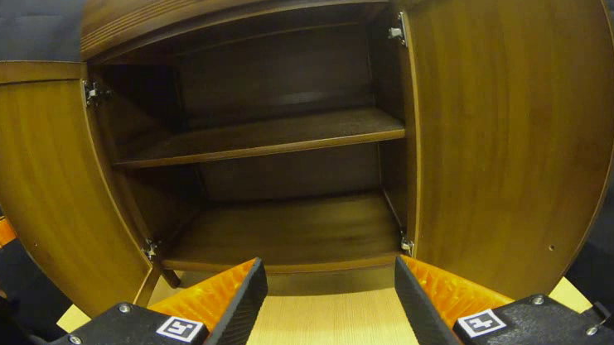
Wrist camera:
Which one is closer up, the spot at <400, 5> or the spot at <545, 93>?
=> That's the spot at <545, 93>.
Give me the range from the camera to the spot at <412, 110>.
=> Maybe 32.8 centimeters.
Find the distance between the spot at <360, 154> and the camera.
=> 75.4 centimeters, roughly.
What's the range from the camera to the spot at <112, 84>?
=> It's 39.3 centimeters away.
